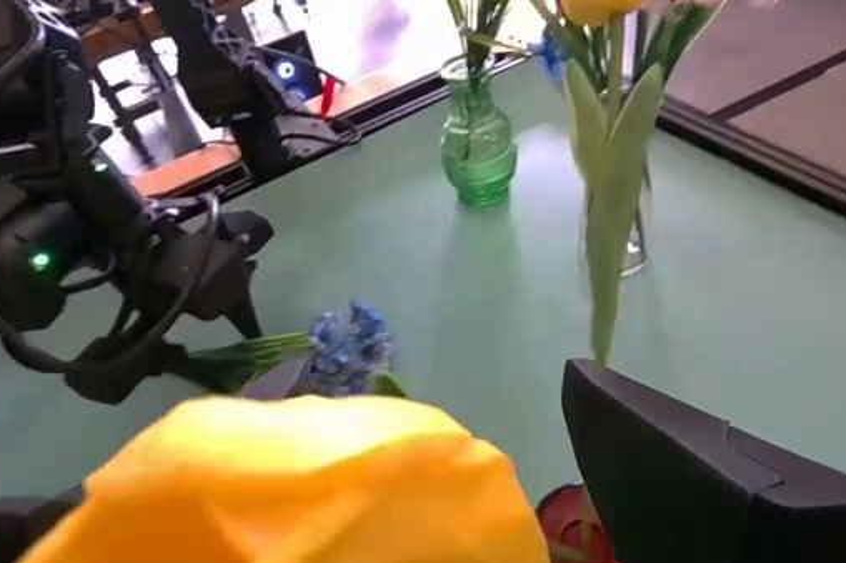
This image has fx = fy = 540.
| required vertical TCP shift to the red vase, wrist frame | 11.5 centimetres down |
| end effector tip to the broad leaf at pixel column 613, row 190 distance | 11.2 centimetres |
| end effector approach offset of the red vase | 8.9 centimetres |
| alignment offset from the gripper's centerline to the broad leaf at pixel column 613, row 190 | 6.2 centimetres to the right, 2.5 centimetres up |
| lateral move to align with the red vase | 6.6 centimetres to the right |
